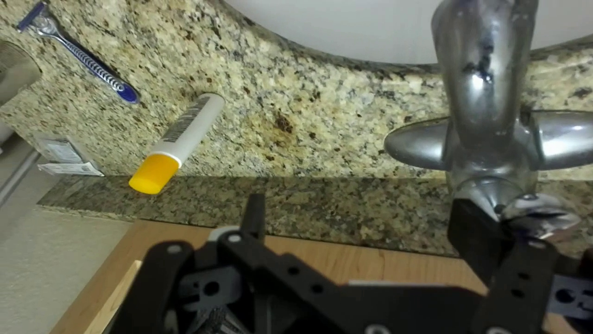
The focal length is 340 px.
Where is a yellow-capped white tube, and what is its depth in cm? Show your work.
Position in the image: (187, 132)
Opposite edges: (140, 192), (215, 93)
Apparent size = sqrt((215 - 140)^2 + (192 - 93)^2) = 124 px
True size: about 11.7 cm
Depth = focal length * true size / apparent size = 340 * 11.7 / 124 = 32.1 cm
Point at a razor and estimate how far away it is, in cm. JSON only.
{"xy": [88, 61], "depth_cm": 35.9}
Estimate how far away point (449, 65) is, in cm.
15.7
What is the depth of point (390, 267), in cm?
26.8
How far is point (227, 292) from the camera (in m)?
0.115
